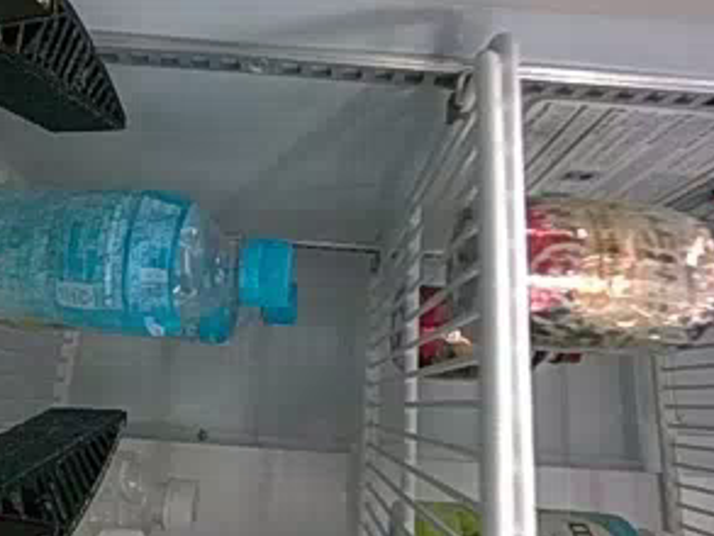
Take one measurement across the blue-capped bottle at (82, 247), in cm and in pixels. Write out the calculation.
Physical size ~ 5.7 cm
Endpoints: (78, 324), (85, 190)
Size in the image = sqrt((85 - 78)**2 + (324 - 190)**2) = 134 px
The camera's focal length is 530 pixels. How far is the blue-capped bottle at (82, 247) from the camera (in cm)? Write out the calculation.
Distance from the camera = focal length * physical size / size in the image = 530 * 5.7 / 134 = 22.5 cm
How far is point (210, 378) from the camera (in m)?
0.513
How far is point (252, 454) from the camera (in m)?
0.482
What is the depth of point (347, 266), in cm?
52.9
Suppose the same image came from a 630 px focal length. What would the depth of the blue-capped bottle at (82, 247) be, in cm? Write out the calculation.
Distance from the camera = focal length * physical size / size in the image = 630 * 5.7 / 134 = 26.8 cm
